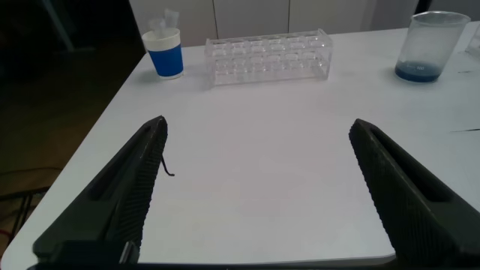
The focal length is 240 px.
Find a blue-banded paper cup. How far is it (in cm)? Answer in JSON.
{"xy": [163, 48], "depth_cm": 48.5}
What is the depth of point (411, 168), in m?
0.09
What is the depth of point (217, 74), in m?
0.48
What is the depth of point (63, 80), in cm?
242.7
